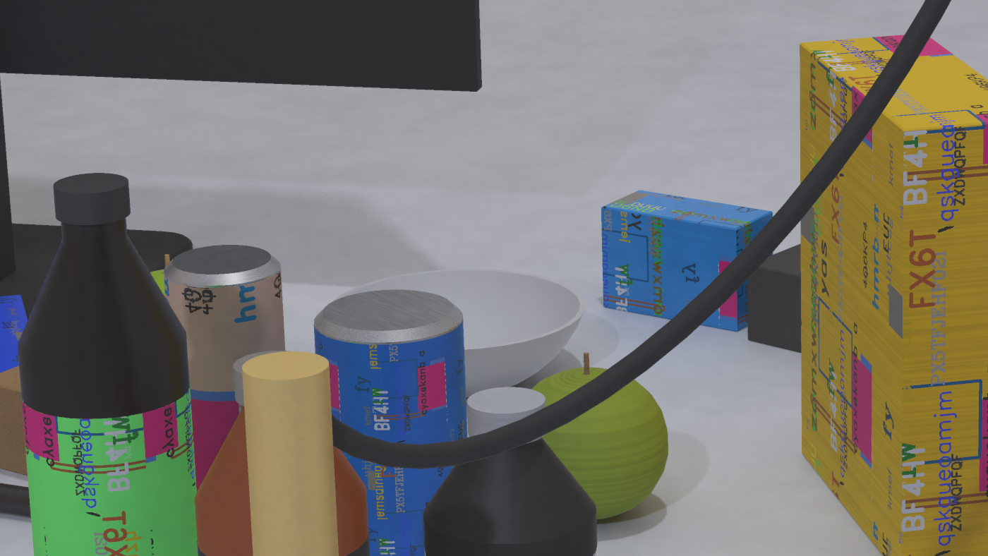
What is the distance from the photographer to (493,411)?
1258mm

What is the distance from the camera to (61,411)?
132.4 centimetres

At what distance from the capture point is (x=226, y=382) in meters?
1.498

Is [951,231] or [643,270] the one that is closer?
[951,231]

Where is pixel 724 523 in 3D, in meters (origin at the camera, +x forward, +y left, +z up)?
(1.541, -0.107, -0.114)

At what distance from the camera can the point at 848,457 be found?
1539 mm

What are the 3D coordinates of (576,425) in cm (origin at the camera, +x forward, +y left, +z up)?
(151.5, -3.8, -6.7)

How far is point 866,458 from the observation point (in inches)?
59.38

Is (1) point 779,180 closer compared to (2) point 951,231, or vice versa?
(2) point 951,231

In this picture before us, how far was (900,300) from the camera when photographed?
143.5cm

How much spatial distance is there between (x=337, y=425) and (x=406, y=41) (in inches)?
28.14

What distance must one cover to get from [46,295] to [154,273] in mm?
405

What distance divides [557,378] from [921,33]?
0.384 m

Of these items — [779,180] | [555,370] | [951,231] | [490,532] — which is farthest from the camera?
[779,180]

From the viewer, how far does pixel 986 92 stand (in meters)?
1.462

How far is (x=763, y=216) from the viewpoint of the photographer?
5.930 ft

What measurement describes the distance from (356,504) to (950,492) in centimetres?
33.1

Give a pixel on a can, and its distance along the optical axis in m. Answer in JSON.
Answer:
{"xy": [396, 397], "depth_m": 1.446}
